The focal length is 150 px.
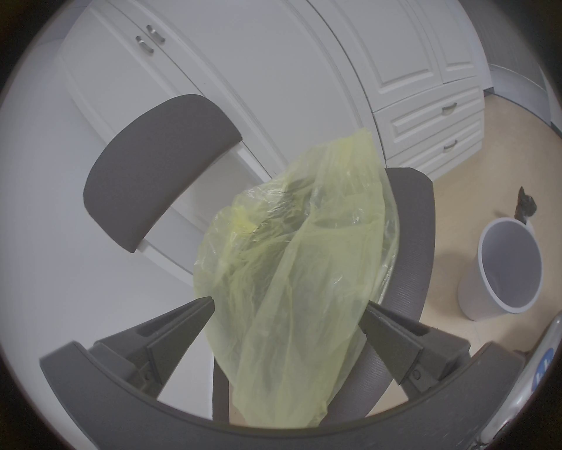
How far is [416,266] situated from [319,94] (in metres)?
0.469

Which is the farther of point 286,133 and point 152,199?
point 286,133

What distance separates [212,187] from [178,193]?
232mm

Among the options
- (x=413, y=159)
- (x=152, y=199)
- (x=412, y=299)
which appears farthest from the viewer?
(x=413, y=159)

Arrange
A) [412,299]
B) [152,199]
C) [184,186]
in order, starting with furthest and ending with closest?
[184,186], [152,199], [412,299]

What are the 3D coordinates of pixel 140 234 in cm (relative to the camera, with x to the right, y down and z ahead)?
(-28.6, 1.8, 24.0)

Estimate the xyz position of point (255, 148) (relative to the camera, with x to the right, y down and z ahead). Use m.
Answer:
(-0.080, -0.239, 0.435)

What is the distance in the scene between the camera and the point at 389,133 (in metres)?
0.403

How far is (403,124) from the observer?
37.8 centimetres

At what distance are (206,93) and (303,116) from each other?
0.288 m

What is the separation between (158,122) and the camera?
0.232 m

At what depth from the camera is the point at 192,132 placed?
0.907 feet

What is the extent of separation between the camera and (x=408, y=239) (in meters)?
0.129

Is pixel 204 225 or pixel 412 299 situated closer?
pixel 412 299

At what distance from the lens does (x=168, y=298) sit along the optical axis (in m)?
0.540

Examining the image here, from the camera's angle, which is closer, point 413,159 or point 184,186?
point 184,186

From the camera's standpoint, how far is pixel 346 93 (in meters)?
0.332

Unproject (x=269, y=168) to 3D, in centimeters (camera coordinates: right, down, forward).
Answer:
(-3.8, -19.0, 48.4)

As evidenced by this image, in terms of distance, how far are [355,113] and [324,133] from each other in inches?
4.77

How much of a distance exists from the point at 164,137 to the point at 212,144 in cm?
11.0

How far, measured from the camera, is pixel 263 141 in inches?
16.72

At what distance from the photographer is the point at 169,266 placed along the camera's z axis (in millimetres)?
288

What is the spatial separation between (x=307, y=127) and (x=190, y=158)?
0.336 metres
